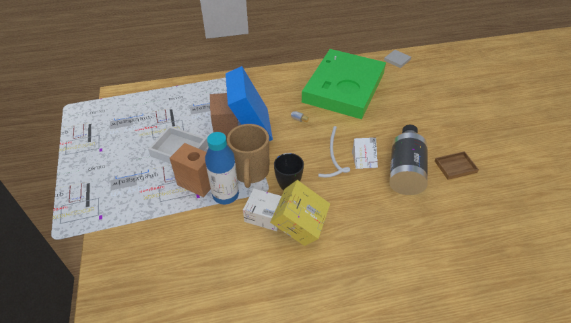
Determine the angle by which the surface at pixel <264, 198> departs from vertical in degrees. 90°.
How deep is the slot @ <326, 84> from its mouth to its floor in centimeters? 0.8 cm.
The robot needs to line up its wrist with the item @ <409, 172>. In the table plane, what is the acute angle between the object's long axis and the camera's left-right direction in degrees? 78°.
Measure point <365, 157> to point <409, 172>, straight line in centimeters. 11.0 cm.
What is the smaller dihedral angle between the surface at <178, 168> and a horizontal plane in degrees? 90°.
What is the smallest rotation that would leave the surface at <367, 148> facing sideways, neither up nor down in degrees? 48°.
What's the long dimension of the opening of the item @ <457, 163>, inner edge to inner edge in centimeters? 6.1 cm.
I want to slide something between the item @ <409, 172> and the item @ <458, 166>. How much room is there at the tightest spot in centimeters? 2.7 cm.
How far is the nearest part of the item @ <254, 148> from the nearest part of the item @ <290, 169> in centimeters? 1.9 cm.
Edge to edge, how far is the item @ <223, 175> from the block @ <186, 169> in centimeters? 0.6 cm.
